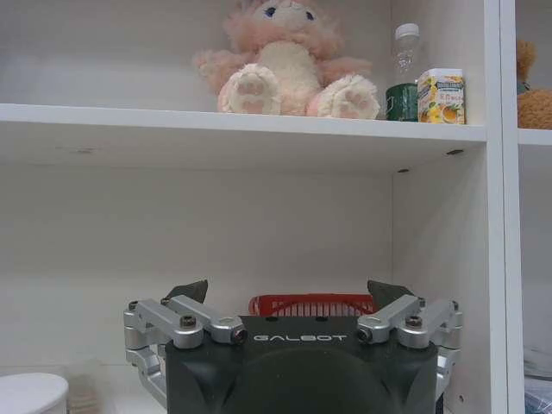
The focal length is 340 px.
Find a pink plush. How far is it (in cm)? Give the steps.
Position in the image: (291, 81)
Opposite edges: (200, 53), (365, 61)
Span in the image = sqrt((365 - 200)^2 + (61 - 53)^2) = 165 px
Real span ≈ 23.3 cm
Depth = focal length * real span / span in the image = 340 * 23.3 / 165 = 48.0 cm
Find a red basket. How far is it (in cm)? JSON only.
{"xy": [315, 304], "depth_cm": 56.8}
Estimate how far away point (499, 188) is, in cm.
37.0
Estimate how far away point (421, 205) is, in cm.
50.8
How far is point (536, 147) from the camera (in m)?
0.387
